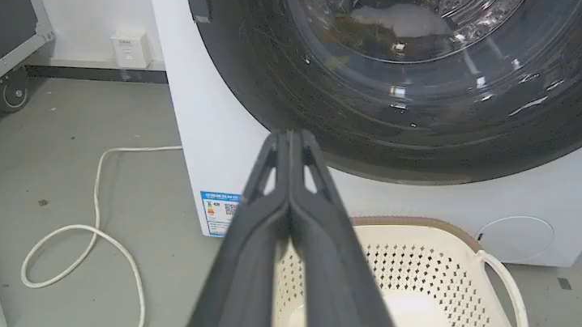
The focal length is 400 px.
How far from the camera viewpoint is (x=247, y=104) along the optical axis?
47.8 centimetres

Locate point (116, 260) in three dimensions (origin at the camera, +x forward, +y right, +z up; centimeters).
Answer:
(72.8, -31.0, -17.1)

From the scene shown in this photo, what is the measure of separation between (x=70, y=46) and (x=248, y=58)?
97.0 centimetres

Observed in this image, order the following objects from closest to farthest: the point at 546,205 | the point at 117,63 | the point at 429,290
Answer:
1. the point at 546,205
2. the point at 429,290
3. the point at 117,63

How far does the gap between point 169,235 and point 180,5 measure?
46.4 centimetres

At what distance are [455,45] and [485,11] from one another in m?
0.05

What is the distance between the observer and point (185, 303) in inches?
26.01

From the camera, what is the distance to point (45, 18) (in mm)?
1085

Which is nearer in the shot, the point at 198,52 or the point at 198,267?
the point at 198,52

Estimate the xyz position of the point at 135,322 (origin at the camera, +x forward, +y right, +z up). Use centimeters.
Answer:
(64.0, -23.9, -24.4)

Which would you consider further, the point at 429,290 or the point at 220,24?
the point at 429,290

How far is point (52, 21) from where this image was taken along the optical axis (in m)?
1.11

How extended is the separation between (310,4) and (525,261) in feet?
1.76

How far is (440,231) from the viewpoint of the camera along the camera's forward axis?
57.3 cm

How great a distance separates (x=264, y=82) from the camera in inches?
18.00

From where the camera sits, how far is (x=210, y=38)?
428 millimetres

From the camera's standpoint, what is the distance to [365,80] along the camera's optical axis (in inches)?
19.16
